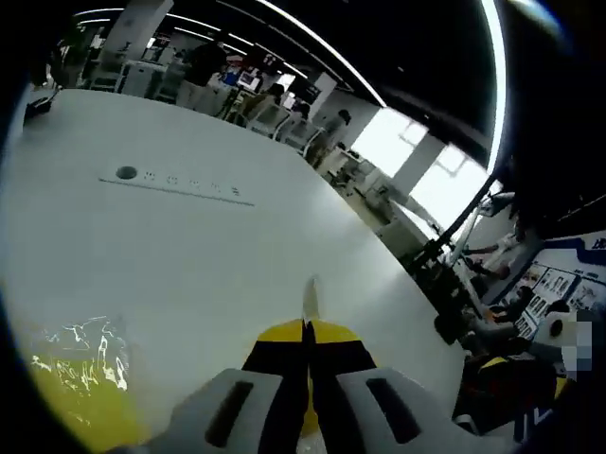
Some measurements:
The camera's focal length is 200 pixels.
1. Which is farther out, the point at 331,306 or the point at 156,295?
point at 331,306
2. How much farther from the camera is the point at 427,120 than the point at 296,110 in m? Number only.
0.726
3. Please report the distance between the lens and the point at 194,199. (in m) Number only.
0.283
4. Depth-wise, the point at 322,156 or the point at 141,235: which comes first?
point at 141,235
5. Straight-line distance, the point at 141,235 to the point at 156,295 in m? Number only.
0.080
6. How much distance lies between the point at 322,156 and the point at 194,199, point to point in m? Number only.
3.543
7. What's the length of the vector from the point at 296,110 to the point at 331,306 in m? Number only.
3.652
